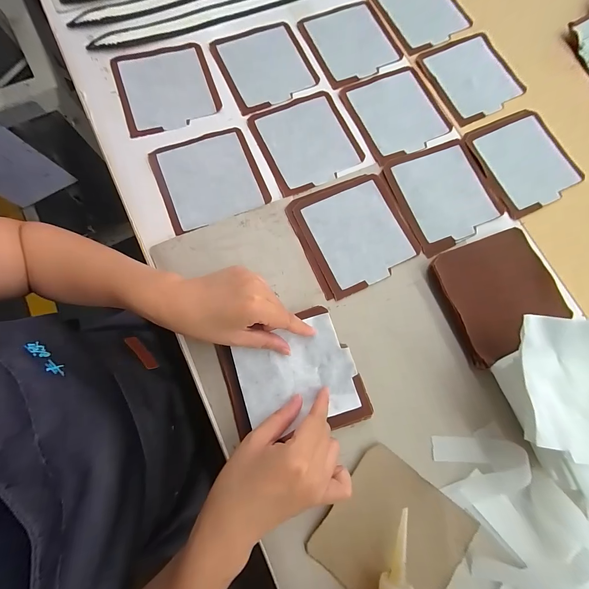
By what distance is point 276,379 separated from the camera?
0.967 feet

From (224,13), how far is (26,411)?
0.56 metres

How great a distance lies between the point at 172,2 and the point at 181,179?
286 millimetres

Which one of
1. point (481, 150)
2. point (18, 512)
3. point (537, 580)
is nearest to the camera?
point (18, 512)

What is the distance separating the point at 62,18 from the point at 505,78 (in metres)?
0.63

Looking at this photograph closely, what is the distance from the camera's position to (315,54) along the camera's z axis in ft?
1.32

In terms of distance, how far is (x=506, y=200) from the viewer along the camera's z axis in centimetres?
36.8

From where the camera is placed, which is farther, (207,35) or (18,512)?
(207,35)

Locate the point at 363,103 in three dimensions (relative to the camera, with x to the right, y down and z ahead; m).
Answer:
(0.098, -0.271, 0.394)

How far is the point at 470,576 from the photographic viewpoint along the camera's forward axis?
0.28 m

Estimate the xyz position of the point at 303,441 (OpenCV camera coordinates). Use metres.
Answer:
(0.007, 0.122, 0.229)

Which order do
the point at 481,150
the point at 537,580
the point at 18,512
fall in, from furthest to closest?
1. the point at 481,150
2. the point at 537,580
3. the point at 18,512

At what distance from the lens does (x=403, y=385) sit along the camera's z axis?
1.068ft

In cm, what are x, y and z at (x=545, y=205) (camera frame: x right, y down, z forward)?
(33.1, -11.7, 36.6)

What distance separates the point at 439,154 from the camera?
380 mm

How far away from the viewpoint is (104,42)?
38.6cm

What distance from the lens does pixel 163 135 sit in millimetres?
367

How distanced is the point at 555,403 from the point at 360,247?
0.24 meters

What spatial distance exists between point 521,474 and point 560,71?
549 millimetres

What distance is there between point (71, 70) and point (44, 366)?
15.45 inches

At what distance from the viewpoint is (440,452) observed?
0.987 feet

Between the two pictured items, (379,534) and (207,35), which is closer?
(379,534)

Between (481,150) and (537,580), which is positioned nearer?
(537,580)
